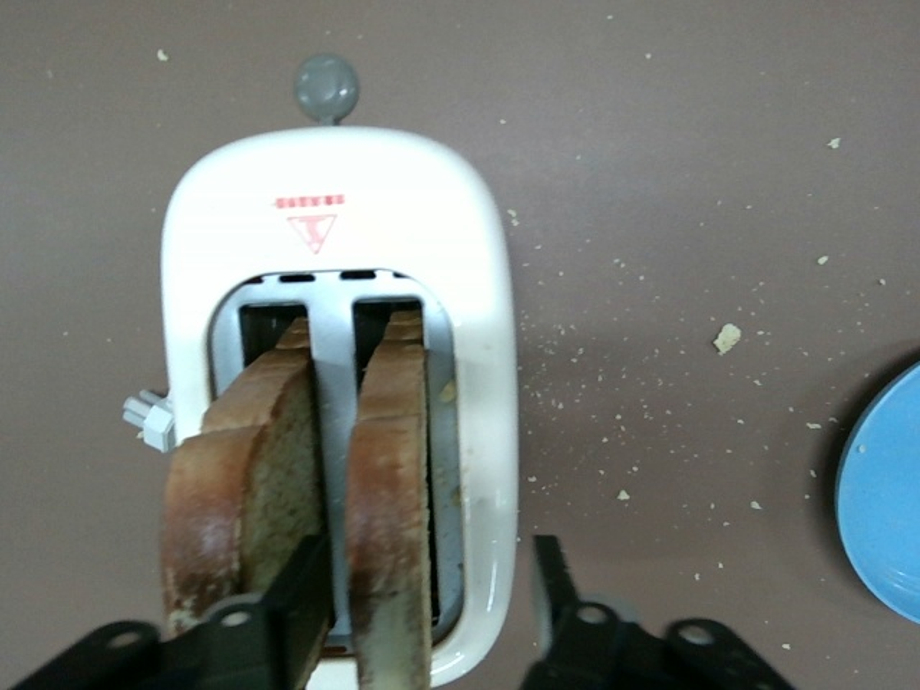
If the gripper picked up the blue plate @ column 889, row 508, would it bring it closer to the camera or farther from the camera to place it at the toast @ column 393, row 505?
Closer.

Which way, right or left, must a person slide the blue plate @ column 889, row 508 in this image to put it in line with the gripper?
Left.

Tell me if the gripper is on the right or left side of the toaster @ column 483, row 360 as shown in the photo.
Left.

